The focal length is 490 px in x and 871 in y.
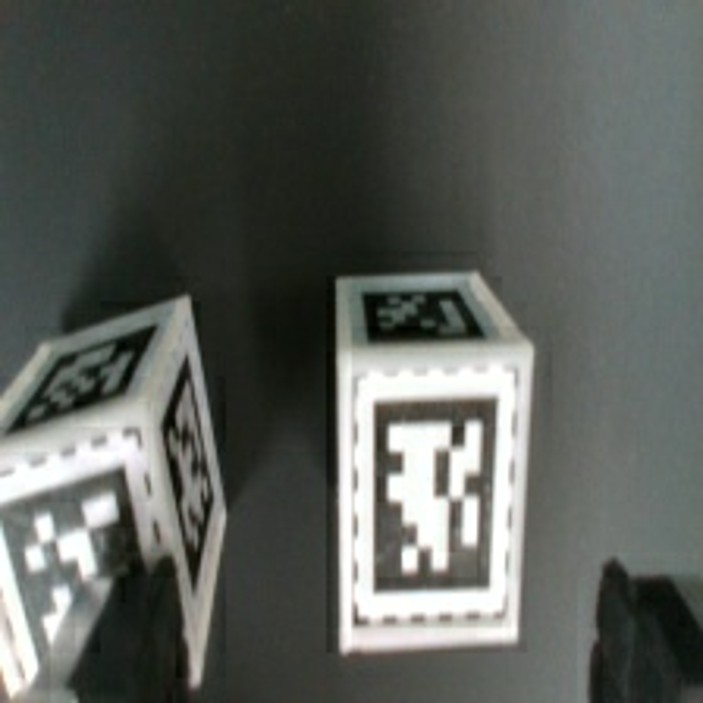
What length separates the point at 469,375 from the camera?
0.258 ft

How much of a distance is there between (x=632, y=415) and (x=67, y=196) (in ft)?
0.409

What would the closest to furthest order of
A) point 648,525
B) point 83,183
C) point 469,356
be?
point 469,356 < point 83,183 < point 648,525

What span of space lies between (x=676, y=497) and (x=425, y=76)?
8.3cm

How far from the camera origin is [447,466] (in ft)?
0.267

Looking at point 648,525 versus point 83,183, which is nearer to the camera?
point 83,183

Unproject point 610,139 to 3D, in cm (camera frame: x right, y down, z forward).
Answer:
(5.3, -2.4, 10.3)

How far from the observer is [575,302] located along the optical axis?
0.358 ft

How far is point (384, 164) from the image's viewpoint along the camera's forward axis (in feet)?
0.334

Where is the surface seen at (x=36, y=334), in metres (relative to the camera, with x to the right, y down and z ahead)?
(-0.067, -0.001, 0.104)

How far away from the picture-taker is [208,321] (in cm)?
10.5

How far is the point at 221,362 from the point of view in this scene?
0.107 metres

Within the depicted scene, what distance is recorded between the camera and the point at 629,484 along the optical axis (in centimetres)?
11.7

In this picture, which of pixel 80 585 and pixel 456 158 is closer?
pixel 80 585

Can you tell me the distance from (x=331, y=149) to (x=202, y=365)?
0.038 m

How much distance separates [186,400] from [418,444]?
4.5 centimetres

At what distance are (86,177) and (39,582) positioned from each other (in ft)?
0.147

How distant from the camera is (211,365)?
107mm

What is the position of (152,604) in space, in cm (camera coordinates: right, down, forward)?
(-2.9, 2.0, 7.0)

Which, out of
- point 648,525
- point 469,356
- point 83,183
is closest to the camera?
point 469,356

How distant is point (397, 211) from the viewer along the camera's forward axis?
104 millimetres

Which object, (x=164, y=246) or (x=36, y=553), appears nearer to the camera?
(x=36, y=553)
